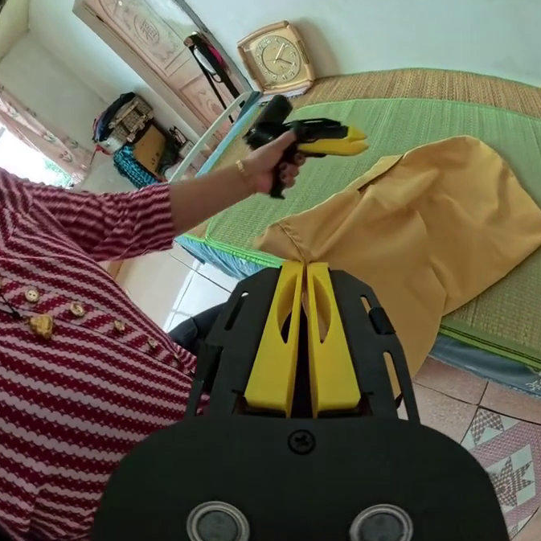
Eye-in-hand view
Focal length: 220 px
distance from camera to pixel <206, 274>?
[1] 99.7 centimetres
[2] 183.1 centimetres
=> 2
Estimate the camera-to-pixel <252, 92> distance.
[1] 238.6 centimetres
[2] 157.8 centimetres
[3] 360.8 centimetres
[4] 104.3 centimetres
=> 4
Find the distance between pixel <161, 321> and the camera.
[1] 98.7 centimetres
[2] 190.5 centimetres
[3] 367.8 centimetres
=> 2
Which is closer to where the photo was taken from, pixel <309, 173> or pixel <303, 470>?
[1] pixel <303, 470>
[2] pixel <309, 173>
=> 1
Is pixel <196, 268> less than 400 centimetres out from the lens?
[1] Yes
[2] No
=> 1
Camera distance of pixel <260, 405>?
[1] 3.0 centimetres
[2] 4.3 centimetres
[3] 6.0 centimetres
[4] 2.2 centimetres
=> 3
